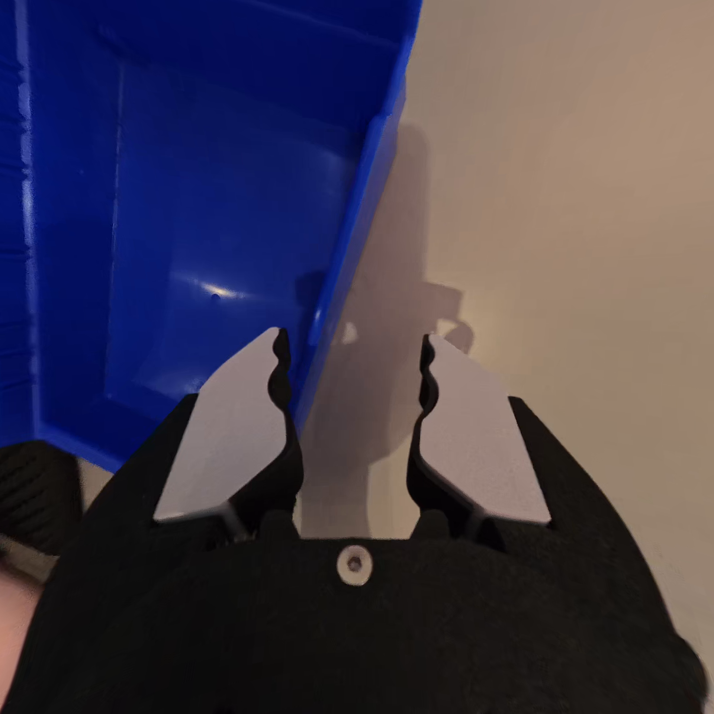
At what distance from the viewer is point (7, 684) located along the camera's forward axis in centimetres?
27.9

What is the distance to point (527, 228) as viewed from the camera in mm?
177

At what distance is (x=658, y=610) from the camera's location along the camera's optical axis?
48 millimetres

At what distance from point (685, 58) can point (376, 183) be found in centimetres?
16.6

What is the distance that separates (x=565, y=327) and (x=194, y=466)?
211mm

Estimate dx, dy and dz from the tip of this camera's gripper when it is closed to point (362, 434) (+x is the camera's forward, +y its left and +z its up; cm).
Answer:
(9.6, -0.5, -7.2)

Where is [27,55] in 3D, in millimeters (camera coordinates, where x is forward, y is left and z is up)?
(154, 170, 155)

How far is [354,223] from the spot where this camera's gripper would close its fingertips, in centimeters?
5.2

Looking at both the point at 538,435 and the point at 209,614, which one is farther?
the point at 538,435

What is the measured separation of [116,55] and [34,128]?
71 mm

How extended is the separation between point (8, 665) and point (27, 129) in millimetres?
452

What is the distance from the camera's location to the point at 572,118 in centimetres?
15.9

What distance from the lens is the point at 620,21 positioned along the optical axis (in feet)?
0.48

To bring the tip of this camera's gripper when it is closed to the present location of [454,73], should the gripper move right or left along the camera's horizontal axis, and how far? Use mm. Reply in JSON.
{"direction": "right", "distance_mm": 54}

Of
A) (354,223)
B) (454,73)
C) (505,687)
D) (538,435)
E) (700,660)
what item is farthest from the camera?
(700,660)

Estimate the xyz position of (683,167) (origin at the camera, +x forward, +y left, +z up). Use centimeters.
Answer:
(15.6, -17.0, 9.8)

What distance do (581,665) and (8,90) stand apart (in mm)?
297

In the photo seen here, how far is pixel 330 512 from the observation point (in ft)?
0.88

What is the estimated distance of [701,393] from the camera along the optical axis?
0.598 feet

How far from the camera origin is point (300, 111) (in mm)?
178

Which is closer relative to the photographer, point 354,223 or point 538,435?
point 538,435

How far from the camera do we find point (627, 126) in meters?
0.15

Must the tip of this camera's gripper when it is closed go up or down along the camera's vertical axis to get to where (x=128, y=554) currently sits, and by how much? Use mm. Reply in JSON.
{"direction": "down", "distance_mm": 45}

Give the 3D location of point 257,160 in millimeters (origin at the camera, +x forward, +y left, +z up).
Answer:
(193, 64, 127)

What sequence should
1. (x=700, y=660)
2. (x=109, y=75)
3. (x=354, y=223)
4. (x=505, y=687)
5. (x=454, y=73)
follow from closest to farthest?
(x=505, y=687)
(x=354, y=223)
(x=454, y=73)
(x=109, y=75)
(x=700, y=660)

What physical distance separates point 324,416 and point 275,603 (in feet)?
0.65

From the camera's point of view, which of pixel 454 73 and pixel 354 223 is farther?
pixel 454 73
